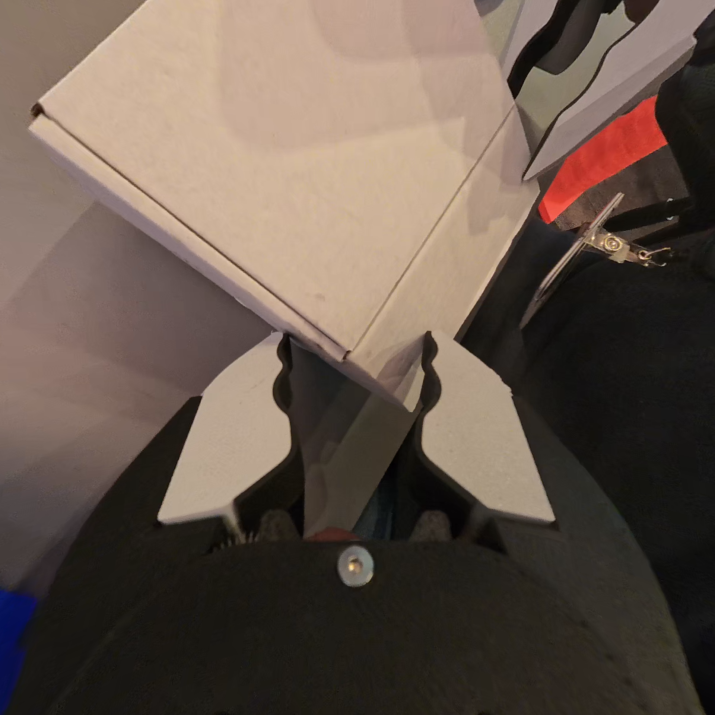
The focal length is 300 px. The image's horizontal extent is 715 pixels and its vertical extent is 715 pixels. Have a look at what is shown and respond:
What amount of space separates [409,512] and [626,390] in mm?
145

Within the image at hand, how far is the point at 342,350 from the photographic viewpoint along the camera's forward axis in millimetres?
118

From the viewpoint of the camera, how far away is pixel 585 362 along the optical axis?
17.8 cm

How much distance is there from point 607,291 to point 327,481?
0.214 metres

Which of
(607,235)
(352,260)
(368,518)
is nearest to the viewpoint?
(352,260)

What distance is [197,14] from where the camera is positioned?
8.0 centimetres

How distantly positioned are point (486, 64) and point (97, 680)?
217mm

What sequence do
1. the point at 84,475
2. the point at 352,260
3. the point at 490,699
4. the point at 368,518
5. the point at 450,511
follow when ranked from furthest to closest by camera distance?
the point at 368,518 > the point at 84,475 > the point at 352,260 > the point at 450,511 > the point at 490,699

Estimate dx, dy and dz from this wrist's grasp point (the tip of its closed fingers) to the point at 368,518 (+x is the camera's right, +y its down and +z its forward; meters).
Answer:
(0.008, 0.119, 0.060)

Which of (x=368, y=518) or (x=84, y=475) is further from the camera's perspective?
(x=368, y=518)

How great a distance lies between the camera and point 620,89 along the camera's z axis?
0.126 meters

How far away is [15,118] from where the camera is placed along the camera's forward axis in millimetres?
115

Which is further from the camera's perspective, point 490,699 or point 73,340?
point 73,340

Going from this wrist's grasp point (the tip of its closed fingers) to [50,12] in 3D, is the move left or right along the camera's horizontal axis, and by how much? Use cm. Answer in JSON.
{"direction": "left", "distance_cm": 12.0}

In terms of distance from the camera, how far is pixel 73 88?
6.9cm

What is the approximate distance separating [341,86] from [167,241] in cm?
7.8

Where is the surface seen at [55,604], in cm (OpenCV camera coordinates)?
(-4.8, 4.0, 4.8)

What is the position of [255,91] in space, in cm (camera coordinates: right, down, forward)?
(-3.0, -7.9, 8.9)

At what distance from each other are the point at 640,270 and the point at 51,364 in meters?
0.314

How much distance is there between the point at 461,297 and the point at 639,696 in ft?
0.444

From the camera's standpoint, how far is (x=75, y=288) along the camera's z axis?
0.126 meters

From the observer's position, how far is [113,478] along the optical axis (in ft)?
0.448

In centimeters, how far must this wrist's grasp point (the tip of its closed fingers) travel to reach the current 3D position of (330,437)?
7.1

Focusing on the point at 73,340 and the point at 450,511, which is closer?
the point at 450,511

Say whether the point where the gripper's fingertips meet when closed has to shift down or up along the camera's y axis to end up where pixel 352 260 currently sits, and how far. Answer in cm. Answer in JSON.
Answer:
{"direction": "up", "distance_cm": 2.6}

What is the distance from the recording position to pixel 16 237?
11.8cm

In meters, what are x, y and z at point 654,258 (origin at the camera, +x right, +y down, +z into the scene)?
(0.159, -0.053, 0.161)
